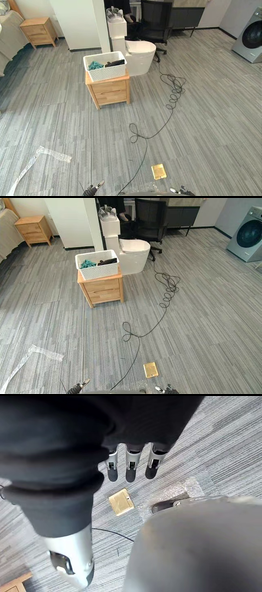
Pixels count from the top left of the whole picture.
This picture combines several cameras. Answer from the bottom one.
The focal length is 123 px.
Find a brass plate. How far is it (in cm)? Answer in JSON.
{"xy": [121, 502], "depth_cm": 63.2}
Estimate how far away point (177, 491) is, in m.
0.568
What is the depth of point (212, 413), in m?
0.509
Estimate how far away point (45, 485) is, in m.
0.045
